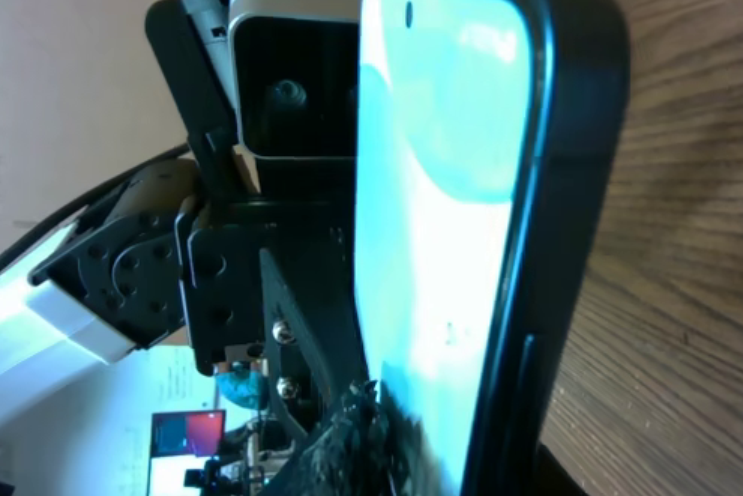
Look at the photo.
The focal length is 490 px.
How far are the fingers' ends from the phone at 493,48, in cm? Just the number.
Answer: 7.0
